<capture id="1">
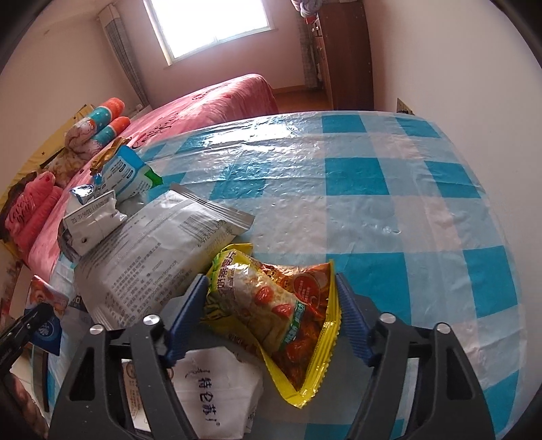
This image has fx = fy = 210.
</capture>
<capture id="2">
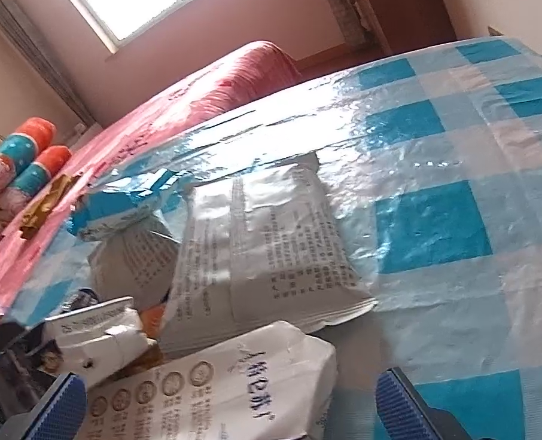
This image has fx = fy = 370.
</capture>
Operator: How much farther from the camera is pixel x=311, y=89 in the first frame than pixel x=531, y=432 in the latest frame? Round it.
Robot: 197 centimeters
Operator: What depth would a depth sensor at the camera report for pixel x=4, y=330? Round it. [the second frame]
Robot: 17 centimeters
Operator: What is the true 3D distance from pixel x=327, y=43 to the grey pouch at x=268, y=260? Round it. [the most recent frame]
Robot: 265 centimeters
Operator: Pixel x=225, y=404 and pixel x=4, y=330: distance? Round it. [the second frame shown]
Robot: 15 centimeters
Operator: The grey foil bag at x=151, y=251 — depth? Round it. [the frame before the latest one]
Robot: 12 centimeters
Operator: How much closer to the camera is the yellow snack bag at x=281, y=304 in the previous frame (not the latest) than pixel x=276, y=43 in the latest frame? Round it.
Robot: 240 centimeters
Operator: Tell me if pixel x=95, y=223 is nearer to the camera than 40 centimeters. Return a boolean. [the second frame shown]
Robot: true
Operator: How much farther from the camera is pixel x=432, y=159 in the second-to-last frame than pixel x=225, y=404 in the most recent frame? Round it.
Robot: 5 centimeters
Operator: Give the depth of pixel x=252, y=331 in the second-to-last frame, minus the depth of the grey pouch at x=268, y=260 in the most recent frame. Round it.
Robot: -8 centimeters
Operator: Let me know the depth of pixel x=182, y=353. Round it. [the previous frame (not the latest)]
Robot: 7 centimeters
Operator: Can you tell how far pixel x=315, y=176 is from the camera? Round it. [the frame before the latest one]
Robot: 19 centimeters
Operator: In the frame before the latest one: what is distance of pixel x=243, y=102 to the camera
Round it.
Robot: 100 centimeters
